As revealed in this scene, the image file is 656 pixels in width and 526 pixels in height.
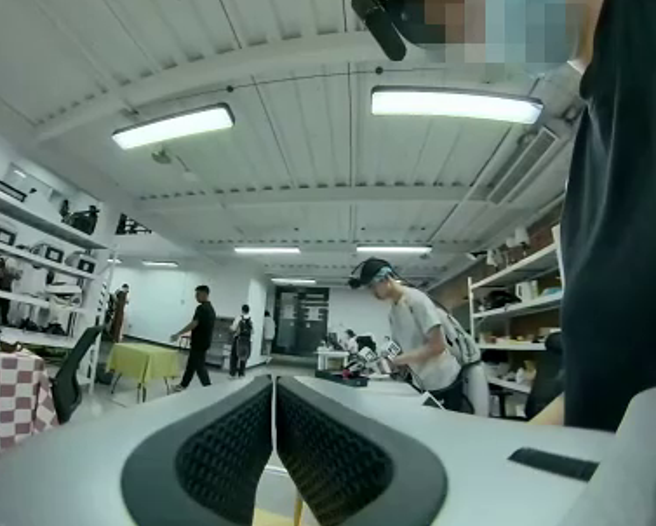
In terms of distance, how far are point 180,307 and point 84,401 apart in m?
3.20

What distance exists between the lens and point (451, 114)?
1.70m

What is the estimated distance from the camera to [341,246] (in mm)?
5056

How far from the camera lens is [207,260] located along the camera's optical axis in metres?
5.19

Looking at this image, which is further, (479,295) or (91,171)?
(479,295)

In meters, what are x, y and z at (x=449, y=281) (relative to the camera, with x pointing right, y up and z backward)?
(2.736, -0.414, -5.830)

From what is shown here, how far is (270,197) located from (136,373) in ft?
9.47

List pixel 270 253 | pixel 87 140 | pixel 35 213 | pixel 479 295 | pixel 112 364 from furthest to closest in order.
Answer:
pixel 270 253, pixel 479 295, pixel 112 364, pixel 87 140, pixel 35 213

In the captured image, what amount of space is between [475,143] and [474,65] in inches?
39.13

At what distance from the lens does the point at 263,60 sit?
57.65 inches

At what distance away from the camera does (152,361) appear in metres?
2.65

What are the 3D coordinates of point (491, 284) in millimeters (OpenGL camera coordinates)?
(2413, -326, -3702)

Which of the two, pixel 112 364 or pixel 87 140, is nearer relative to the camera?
pixel 87 140

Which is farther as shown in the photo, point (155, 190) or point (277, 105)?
point (155, 190)

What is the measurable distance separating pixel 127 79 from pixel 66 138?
1527 millimetres

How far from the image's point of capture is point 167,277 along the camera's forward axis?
16.832ft

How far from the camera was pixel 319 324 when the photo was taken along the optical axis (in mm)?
5208

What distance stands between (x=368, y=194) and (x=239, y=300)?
10.678 ft

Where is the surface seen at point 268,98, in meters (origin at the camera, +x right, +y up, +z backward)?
(-0.476, 1.454, -2.034)

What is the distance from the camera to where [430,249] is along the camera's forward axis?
4.65m

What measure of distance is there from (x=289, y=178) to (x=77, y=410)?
363.8 centimetres

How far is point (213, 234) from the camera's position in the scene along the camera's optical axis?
16.584 ft

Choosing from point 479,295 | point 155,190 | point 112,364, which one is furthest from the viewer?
point 479,295
